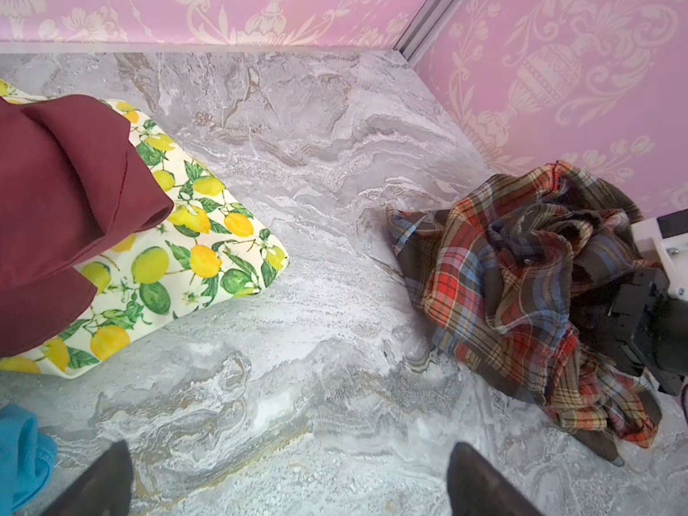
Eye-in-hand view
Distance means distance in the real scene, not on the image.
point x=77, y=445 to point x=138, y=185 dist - 14 centimeters
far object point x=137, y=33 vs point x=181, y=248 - point x=137, y=33
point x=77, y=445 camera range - 20 centimeters
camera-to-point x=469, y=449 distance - 9 centimeters
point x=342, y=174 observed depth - 44 centimeters
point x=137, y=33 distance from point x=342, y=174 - 26 centimeters
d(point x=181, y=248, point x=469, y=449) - 21 centimeters
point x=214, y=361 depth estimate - 27 centimeters
